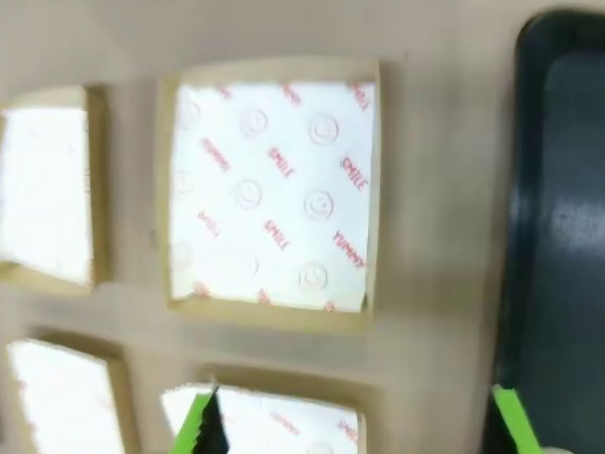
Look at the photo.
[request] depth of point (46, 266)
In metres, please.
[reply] 0.365 metres.
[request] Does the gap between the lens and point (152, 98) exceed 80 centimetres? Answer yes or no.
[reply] No.
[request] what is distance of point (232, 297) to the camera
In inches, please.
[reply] 12.2 inches.
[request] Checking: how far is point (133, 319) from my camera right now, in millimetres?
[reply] 340 millimetres.
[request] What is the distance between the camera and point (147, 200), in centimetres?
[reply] 32.2 centimetres.
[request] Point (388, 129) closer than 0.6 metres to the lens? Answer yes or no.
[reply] Yes.
